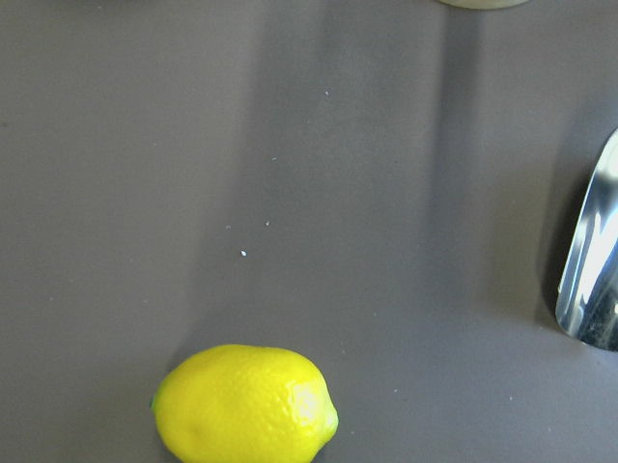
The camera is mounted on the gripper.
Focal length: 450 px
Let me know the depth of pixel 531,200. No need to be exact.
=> About 287 millimetres
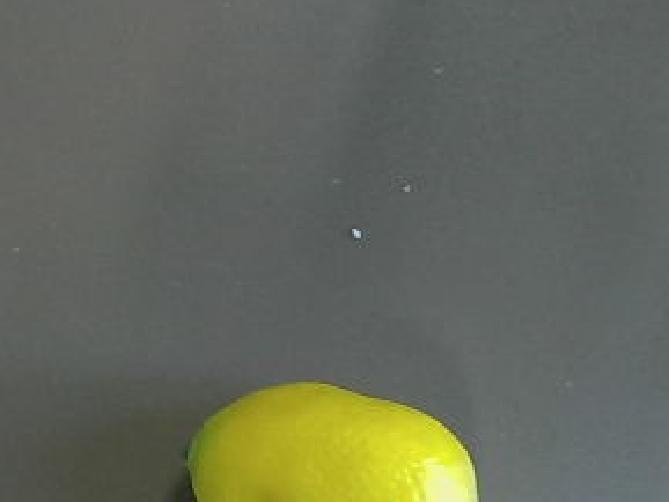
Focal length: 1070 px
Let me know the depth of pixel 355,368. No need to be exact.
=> About 363 millimetres
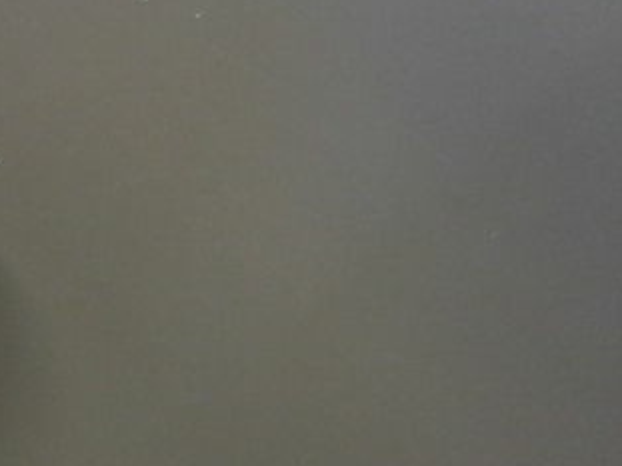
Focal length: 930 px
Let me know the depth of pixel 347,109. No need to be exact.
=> About 481 millimetres
